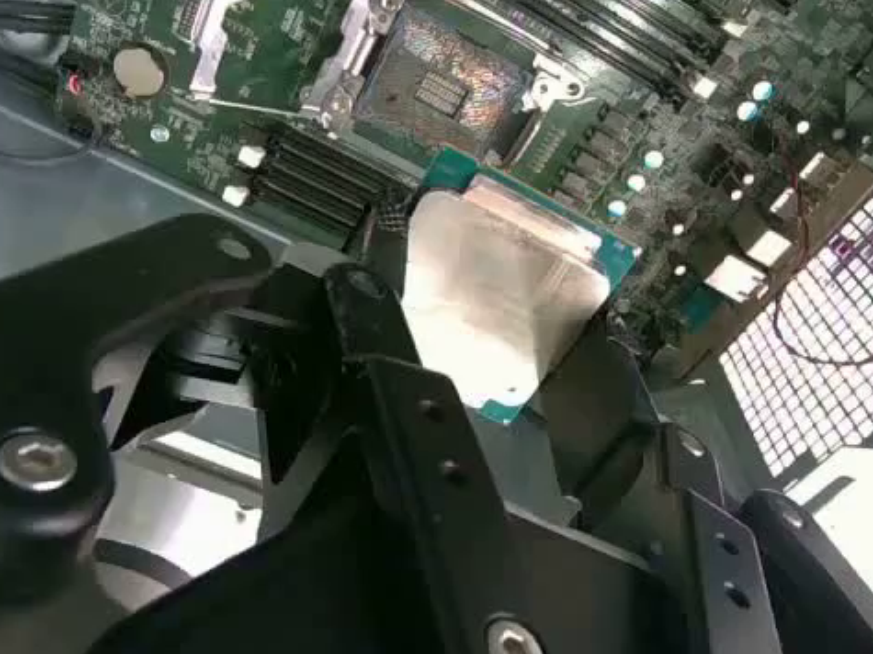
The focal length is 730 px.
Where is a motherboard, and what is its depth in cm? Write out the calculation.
Position in the image: (638, 57)
Edges: (68, 122), (844, 122)
Size in pixels = 844 - 68 = 776 px
Real size ≈ 32.8 cm
Depth = focal length · real size / size in pixels = 730 · 32.8 / 776 = 30.9 cm
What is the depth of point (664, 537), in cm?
9.5
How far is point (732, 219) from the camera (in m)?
0.329
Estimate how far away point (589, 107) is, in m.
0.304
